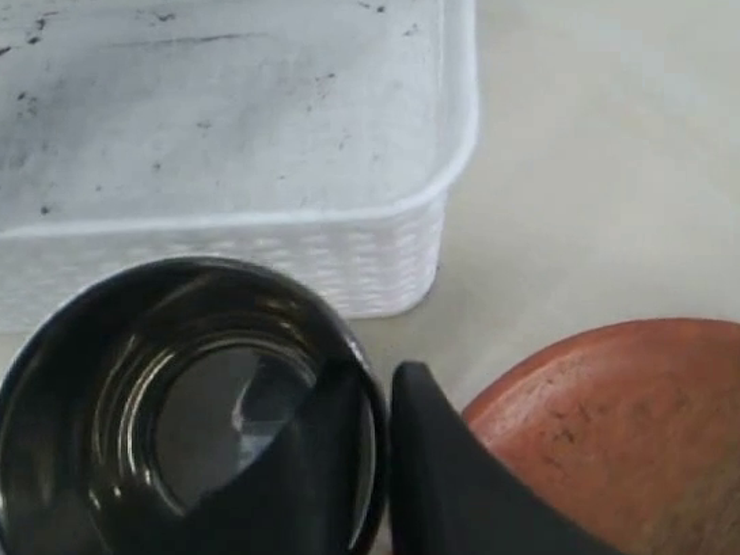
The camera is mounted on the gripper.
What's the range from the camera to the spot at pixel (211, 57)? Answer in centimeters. About 24.6 cm.
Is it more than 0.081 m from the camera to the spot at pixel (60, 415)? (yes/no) Yes.
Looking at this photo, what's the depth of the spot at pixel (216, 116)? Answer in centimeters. About 23.7 cm.
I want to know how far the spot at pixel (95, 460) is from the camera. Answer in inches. About 5.1 in.
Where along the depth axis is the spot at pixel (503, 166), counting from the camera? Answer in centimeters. About 21.8 cm.
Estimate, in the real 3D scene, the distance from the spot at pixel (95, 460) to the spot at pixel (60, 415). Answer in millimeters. About 12 mm.
